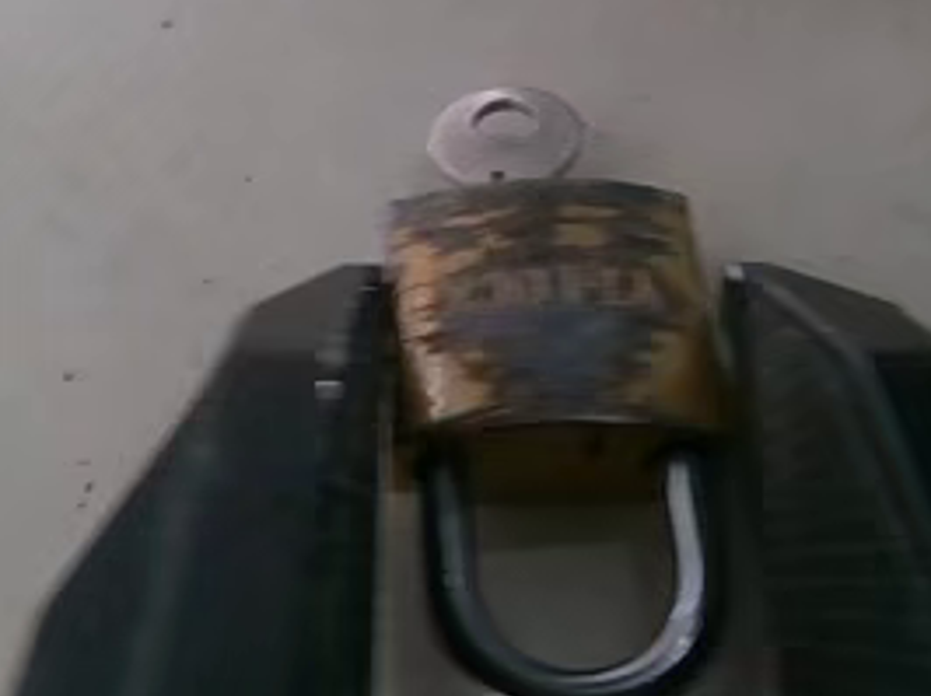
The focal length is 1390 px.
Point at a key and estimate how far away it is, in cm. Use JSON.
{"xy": [505, 134], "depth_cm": 12.3}
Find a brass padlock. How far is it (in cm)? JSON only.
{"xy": [558, 309], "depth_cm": 9.4}
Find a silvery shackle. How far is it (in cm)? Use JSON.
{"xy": [586, 659], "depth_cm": 9.0}
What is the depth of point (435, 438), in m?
0.09
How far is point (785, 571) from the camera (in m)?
0.08
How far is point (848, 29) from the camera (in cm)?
13.0
